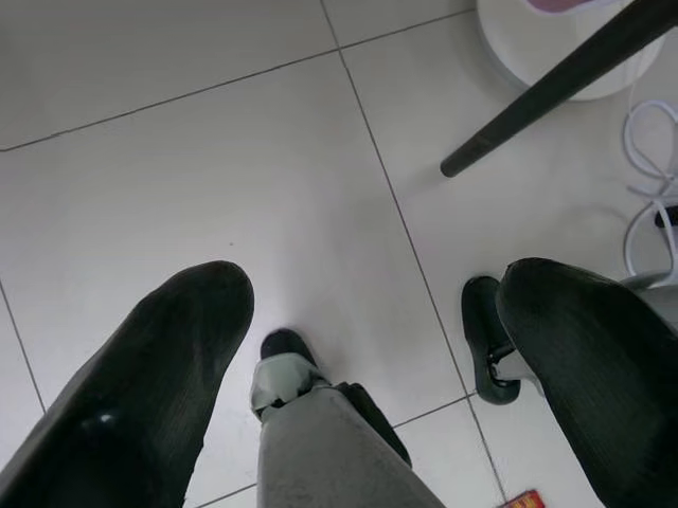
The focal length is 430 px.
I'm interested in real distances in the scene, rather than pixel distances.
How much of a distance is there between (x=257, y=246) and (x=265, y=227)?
3.0cm

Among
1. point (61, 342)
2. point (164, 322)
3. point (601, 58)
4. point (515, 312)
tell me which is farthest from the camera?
point (61, 342)

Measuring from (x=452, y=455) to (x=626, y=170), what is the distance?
1.765 feet

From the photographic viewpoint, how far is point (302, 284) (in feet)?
2.091

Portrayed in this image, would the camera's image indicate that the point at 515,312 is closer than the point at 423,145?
Yes

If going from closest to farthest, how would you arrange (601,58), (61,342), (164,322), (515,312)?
(164,322), (515,312), (601,58), (61,342)

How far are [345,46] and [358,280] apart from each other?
368mm

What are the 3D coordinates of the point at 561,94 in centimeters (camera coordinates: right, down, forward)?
(19.5, -14.2, 38.4)

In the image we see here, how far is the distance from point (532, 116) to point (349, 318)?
0.361 m

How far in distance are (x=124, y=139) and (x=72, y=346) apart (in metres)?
0.302

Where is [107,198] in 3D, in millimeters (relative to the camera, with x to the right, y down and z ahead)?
(-337, -79, 612)

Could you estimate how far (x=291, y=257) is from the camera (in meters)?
0.638

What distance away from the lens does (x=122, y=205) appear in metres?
0.614

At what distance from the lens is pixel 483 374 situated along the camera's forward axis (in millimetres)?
639

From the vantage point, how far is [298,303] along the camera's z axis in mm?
634

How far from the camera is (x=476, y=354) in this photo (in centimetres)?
64.2

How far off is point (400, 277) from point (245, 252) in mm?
234

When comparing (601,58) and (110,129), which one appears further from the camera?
(110,129)

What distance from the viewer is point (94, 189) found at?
0.612m

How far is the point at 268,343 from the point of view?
0.622 m

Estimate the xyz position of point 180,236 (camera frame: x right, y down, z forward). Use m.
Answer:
(-0.234, -0.025, 0.619)

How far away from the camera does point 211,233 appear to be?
62.5 cm

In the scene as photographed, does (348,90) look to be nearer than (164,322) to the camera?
No
